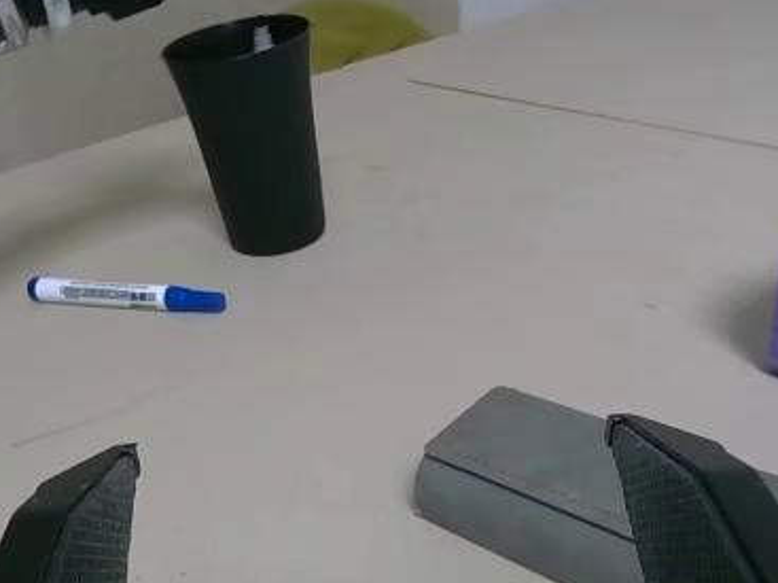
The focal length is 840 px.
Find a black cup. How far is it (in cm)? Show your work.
Position in the image: (240, 71)
Edges: (234, 21), (255, 256)
Span in pixels = √((255 - 234)² + (256 - 21)²) = 236 px
Physical span ≈ 13.9 cm
Depth = focal length × physical span / span in pixels = 840 × 13.9 / 236 = 49.5 cm
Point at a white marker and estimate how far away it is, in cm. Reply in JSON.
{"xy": [47, 291], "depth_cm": 50.2}
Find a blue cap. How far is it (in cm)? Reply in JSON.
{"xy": [183, 302], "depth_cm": 46.8}
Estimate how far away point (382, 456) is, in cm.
34.1
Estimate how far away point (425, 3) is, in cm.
129.9
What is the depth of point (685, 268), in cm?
44.2
